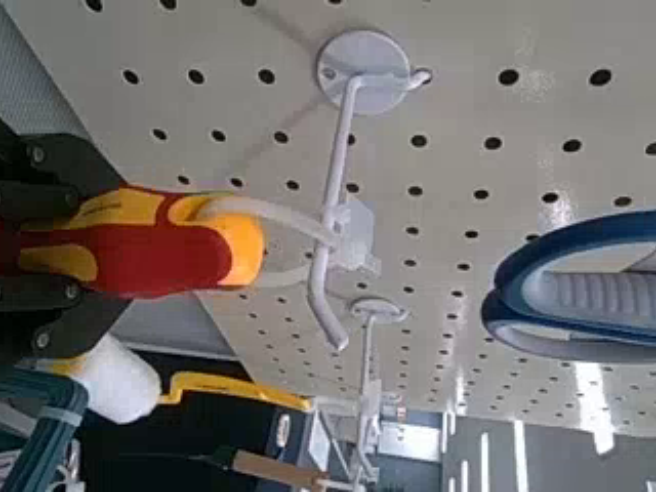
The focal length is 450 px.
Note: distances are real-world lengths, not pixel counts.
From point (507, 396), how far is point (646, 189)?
26.7 centimetres

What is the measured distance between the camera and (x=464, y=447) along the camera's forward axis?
2.555m

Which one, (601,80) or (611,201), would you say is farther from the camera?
(611,201)

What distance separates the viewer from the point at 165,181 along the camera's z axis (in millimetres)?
230

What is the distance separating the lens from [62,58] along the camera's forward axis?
0.581 feet

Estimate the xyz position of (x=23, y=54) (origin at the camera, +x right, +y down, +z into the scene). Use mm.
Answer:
(-148, -93, 214)

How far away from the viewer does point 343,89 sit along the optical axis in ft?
0.540

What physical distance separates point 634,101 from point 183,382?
0.276m

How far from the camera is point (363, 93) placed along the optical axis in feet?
0.536

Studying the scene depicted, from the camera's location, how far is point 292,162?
0.202 metres

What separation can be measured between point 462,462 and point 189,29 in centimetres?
284.1

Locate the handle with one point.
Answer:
(115, 240)

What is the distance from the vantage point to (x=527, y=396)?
0.385m

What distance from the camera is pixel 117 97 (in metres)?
0.188

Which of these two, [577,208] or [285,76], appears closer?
[285,76]

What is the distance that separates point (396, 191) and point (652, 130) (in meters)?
0.098

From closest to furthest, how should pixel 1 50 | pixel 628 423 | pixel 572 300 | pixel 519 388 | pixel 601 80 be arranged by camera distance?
pixel 572 300, pixel 601 80, pixel 1 50, pixel 519 388, pixel 628 423

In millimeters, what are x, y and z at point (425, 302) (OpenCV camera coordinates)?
(61, 36, 282)
